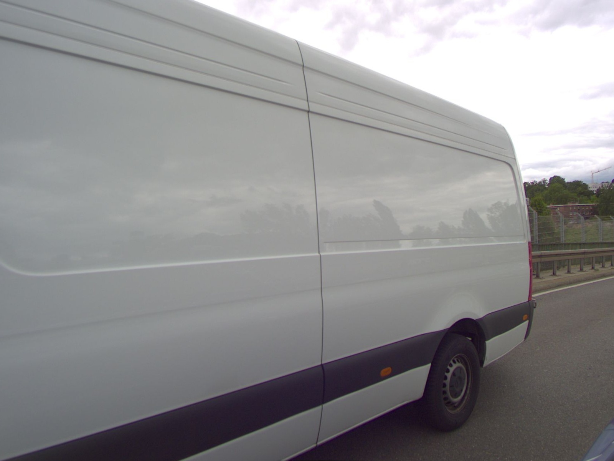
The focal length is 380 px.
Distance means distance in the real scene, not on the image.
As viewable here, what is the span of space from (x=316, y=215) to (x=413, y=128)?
1.21 metres

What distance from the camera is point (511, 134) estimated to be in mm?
3828

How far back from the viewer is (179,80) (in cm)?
166

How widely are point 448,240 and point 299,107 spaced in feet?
5.12

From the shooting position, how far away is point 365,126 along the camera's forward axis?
2451 mm

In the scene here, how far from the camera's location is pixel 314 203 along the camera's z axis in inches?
76.7

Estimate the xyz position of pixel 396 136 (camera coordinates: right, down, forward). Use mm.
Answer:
(624, -625, 2614)

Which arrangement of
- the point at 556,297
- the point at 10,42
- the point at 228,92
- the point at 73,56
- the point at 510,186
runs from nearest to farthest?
the point at 10,42
the point at 73,56
the point at 228,92
the point at 510,186
the point at 556,297

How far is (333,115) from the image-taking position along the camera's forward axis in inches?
89.5

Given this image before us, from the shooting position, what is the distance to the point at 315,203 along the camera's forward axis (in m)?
2.03

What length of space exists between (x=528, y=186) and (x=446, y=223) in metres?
1.62

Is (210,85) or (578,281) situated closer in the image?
(210,85)

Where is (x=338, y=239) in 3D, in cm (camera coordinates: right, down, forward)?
(18, 5, 218)

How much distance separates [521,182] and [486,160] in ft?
2.19

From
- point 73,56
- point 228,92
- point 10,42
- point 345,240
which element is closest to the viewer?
point 10,42

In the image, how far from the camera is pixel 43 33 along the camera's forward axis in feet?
4.59

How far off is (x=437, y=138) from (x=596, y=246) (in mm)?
18189

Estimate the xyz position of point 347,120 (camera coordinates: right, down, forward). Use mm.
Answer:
(246, -653, 2322)

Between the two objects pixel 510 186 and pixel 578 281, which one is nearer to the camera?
pixel 510 186

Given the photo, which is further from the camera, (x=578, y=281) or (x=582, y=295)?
(x=578, y=281)

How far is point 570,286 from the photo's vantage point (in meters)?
10.3

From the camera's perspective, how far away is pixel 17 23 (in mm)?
1343

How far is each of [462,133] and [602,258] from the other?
18449mm
